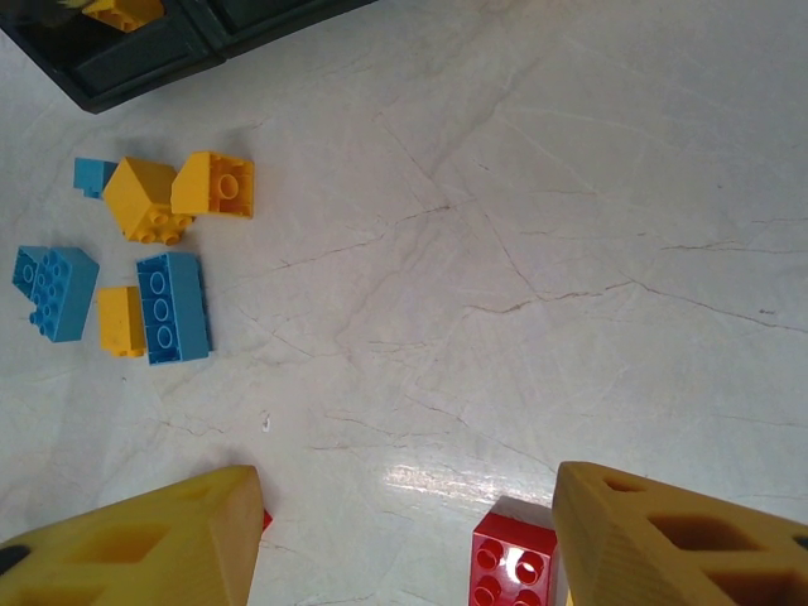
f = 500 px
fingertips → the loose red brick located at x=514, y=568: 126 millimeters
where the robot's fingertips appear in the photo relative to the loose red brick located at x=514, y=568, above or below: above
